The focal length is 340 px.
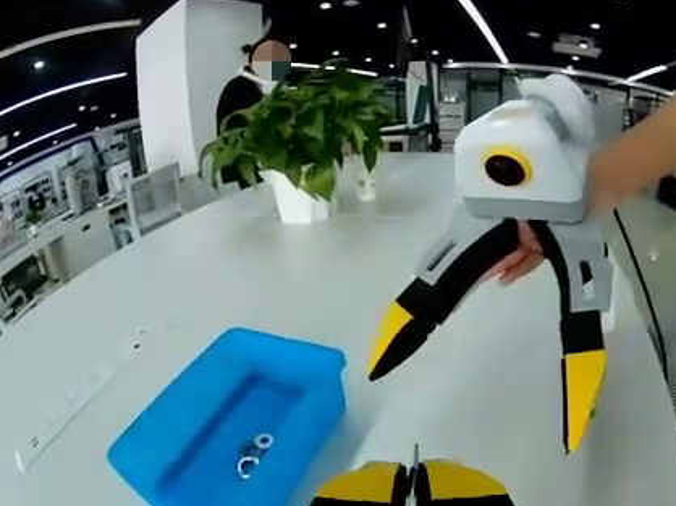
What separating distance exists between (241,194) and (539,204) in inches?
46.33

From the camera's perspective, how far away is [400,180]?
42.42 inches

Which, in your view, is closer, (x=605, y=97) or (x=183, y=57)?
(x=183, y=57)

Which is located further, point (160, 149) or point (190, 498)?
point (160, 149)

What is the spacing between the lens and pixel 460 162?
0.591 feet

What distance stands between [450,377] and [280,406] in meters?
0.148

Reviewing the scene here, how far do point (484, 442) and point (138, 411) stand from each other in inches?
12.67

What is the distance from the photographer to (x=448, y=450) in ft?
0.650

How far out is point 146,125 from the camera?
9.834 ft

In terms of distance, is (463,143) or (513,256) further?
(513,256)

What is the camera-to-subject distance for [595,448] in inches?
6.30

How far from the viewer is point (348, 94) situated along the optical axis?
64.0cm

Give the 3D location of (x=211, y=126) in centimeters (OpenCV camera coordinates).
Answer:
(-121.1, -118.8, 288.2)

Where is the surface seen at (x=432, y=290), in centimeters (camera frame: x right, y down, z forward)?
(5.7, 2.2, 20.1)

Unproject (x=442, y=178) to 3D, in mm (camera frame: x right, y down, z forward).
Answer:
(324, -246, 1046)

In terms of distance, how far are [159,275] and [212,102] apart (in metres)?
2.813

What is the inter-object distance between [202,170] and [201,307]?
0.326m

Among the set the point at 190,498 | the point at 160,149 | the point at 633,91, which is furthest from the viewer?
the point at 633,91

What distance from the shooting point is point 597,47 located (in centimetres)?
353.7

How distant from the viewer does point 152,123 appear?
294.1 cm

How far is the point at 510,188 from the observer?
6.59 inches

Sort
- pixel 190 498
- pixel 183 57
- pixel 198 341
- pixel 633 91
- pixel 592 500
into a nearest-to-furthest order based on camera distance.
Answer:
pixel 592 500, pixel 190 498, pixel 198 341, pixel 183 57, pixel 633 91

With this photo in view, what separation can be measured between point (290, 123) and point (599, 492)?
25.74 inches
